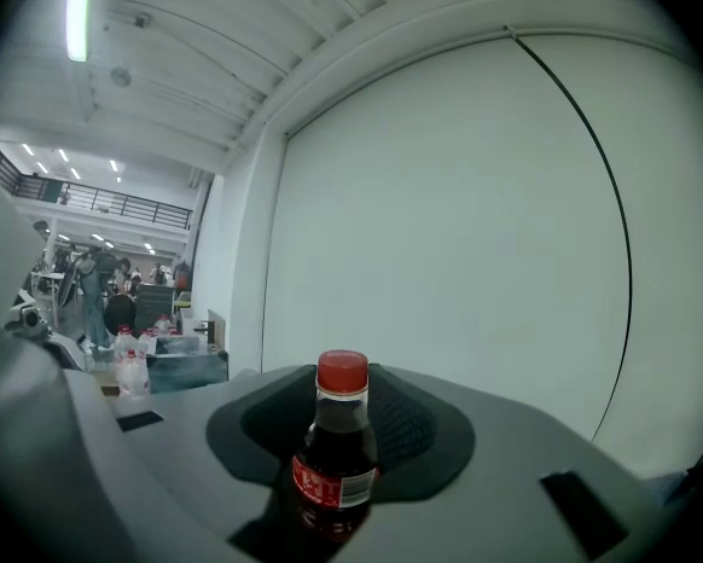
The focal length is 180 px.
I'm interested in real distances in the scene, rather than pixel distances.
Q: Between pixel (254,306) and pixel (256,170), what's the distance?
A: approx. 38.7 inches
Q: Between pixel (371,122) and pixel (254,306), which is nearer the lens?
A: pixel (371,122)
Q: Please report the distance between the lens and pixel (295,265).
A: approx. 39.1 inches
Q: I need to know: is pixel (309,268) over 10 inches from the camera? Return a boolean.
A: true
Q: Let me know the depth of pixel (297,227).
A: approx. 39.8 inches
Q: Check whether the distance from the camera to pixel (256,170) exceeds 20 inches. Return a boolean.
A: true
